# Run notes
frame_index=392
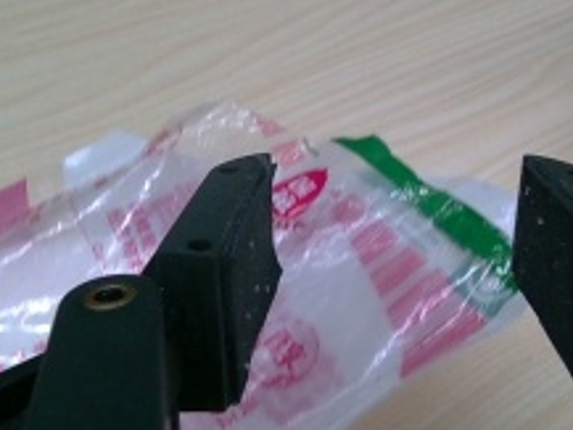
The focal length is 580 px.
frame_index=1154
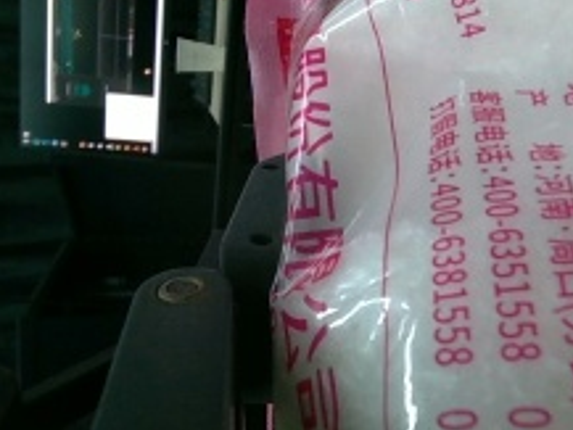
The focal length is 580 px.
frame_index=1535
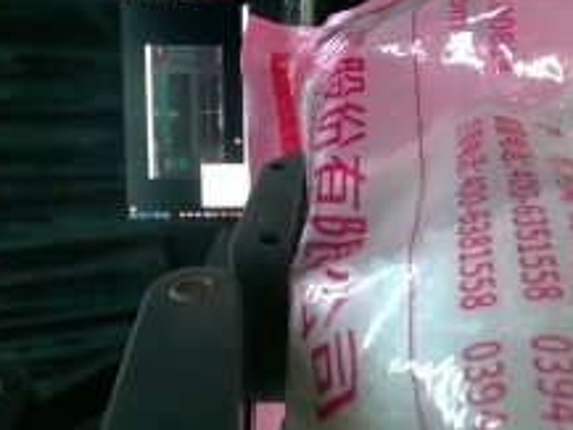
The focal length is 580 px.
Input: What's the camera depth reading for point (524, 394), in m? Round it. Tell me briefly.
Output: That's 0.06 meters.
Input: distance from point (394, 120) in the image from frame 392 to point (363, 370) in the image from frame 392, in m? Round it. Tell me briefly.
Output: Straight line: 0.15 meters.
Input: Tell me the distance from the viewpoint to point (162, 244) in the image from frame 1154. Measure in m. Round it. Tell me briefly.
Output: Around 2.26 meters.
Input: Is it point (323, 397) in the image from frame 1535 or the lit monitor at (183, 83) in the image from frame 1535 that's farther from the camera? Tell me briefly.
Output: The lit monitor at (183, 83) in the image from frame 1535 is more distant.
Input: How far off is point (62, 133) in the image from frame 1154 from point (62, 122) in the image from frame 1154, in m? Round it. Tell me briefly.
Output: ~0.04 meters
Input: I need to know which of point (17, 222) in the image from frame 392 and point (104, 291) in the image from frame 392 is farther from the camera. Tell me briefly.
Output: It's point (17, 222) in the image from frame 392.
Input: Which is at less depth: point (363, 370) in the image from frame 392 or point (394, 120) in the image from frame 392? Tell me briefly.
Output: Should be point (363, 370) in the image from frame 392.
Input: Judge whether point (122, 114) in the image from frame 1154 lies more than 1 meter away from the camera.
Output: yes
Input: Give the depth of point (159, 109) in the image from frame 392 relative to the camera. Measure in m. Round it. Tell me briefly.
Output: Close to 0.28 meters.
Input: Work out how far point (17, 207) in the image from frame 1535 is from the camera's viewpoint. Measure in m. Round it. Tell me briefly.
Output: 2.62 meters, roughly.
